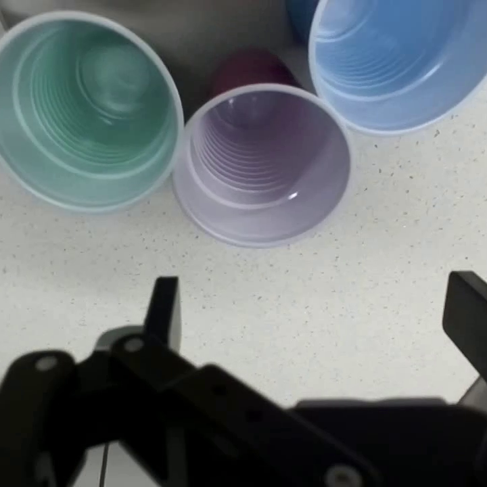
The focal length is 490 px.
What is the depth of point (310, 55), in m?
0.21
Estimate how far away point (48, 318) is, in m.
0.46
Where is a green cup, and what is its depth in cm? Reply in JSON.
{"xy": [80, 111], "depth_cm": 31.3}
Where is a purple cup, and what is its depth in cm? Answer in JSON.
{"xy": [263, 162], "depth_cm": 32.7}
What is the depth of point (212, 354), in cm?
50.2
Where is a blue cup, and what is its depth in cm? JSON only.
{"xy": [408, 61], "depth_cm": 27.0}
